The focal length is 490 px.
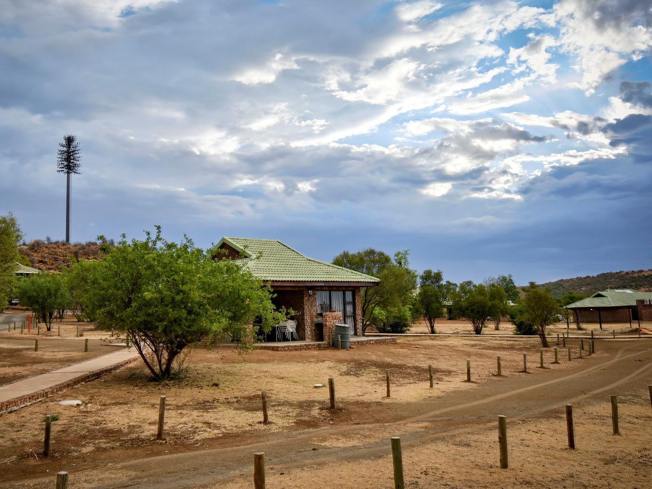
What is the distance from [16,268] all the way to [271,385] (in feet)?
75.2

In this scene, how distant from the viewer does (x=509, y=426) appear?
10977 millimetres

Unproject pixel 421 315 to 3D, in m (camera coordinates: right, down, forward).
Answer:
(9.44, 7.02, 48.31)

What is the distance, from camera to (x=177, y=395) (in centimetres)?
1309

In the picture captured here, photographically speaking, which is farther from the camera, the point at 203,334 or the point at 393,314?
the point at 393,314

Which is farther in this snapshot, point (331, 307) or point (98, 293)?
point (331, 307)

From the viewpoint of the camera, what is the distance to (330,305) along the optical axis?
2753 centimetres

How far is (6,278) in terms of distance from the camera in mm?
27219

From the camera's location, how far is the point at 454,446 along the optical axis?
9.20 meters

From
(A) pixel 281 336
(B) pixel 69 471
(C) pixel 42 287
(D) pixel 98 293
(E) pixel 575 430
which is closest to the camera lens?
(B) pixel 69 471

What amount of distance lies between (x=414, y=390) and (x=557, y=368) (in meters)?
9.88

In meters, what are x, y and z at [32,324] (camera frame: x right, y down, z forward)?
(-23.46, 6.40, 38.91)

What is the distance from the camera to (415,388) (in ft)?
51.0

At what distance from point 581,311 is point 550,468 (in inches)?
2172

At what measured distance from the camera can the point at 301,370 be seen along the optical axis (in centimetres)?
1769

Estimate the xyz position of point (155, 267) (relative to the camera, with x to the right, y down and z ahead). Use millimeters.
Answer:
(-4840, 667, 13852)

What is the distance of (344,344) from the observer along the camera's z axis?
24219mm

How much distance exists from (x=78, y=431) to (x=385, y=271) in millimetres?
30381

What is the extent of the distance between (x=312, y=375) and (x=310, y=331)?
28.9 feet

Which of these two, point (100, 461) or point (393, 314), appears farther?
point (393, 314)

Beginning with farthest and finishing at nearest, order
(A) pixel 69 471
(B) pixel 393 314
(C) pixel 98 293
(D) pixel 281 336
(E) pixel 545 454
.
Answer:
(B) pixel 393 314 > (D) pixel 281 336 > (C) pixel 98 293 > (E) pixel 545 454 > (A) pixel 69 471

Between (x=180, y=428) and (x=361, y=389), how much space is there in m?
6.36

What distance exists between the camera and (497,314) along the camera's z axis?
151ft
